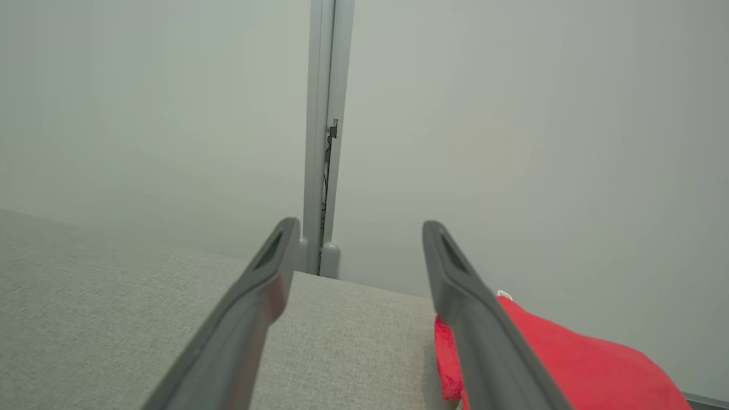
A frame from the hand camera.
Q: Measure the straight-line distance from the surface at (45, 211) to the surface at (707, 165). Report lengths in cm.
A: They're about 145.5cm apart.
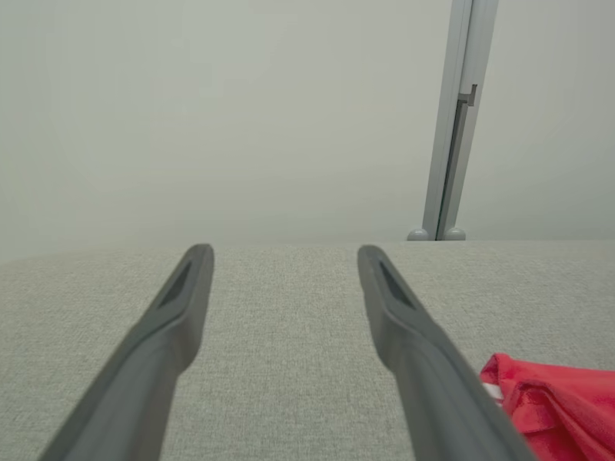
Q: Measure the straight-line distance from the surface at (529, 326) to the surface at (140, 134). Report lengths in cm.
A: They're about 66.5cm apart.
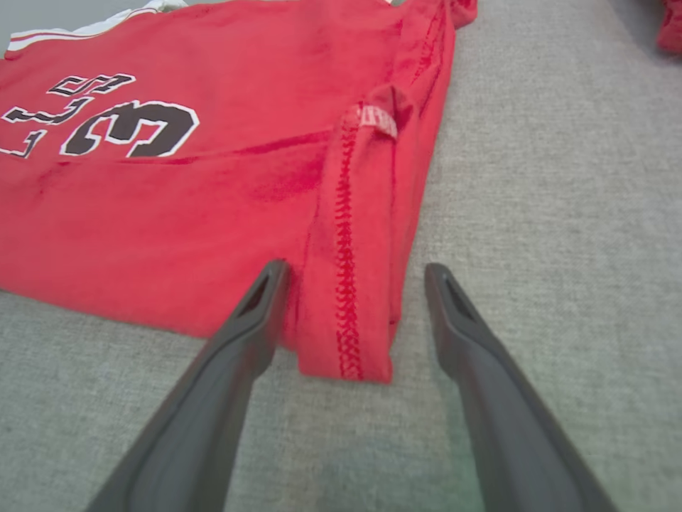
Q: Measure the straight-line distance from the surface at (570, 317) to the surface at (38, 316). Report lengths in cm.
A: They're about 18.7cm apart.
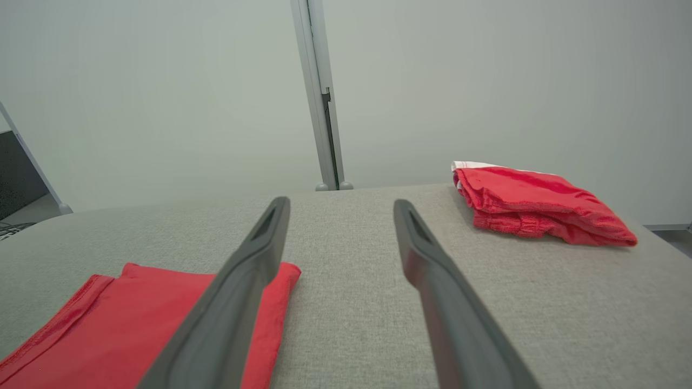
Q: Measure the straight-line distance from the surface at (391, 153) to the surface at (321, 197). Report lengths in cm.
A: They're about 33.6cm apart.
